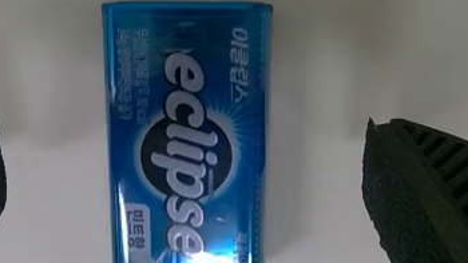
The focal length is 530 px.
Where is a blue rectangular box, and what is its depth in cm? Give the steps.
Pixel: (186, 63)
Endpoints: (108, 155), (265, 155)
Span in the image = 265 − 108 = 157 px
True span ≈ 3.6 cm
Depth = focal length × true span ÷ span in the image = 530 × 3.6 ÷ 157 = 12.2 cm
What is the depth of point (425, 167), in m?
0.093
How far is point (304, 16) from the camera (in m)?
0.138
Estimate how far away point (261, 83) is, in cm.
11.7
